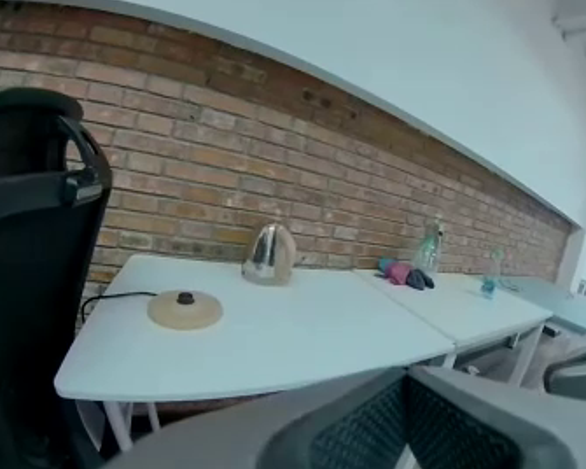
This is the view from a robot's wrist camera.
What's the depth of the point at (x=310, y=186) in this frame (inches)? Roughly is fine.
As far as I can tell, the point at (x=310, y=186) is 39 inches from the camera.
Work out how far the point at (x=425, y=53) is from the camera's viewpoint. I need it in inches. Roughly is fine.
The point at (x=425, y=53) lies at roughly 34 inches from the camera.
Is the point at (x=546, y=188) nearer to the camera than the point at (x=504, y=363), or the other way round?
Comparing the point at (x=504, y=363) with the point at (x=546, y=188), the nearer to the camera is the point at (x=546, y=188).
